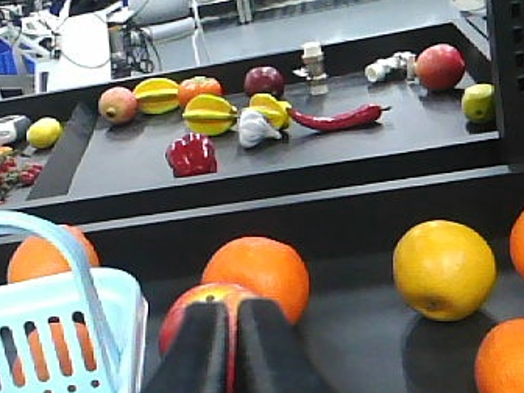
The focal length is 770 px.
Would the test x > width / 2 evaluate to true for the red apple?
A: yes
B: no
=> A
Is the right half of the image free of the red apple?
A: no
B: yes
=> A
